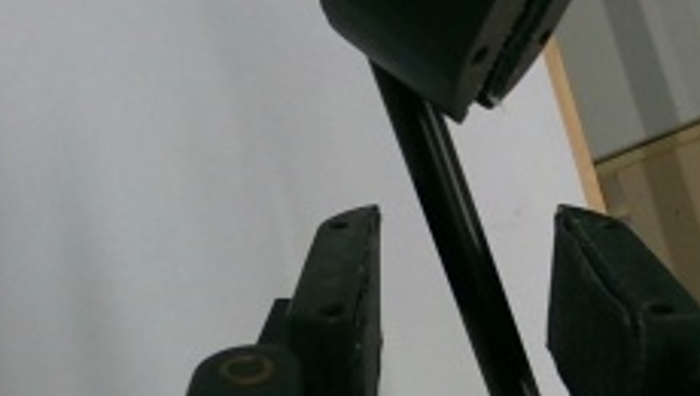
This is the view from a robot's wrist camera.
Looking through the camera, point (31, 196) is about 0.156 meters away.
The estimated distance from point (31, 196) to point (345, 196) is 0.107 meters.
Checking point (616, 10) against point (345, 196), the one with less depth is point (345, 196).
The z-distance from the camera to point (275, 211) is 0.209 meters.
The distance between the camera and point (442, 297) comes out to 0.258 meters.
Seen from the camera, point (217, 318) lies at a depth of 0.180 meters.
